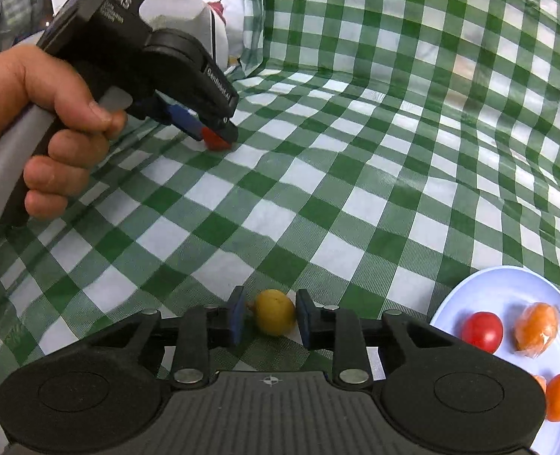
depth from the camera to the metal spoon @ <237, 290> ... Not found.
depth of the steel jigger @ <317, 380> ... Not in this picture.
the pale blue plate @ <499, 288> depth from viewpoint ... 16.1 centimetres.
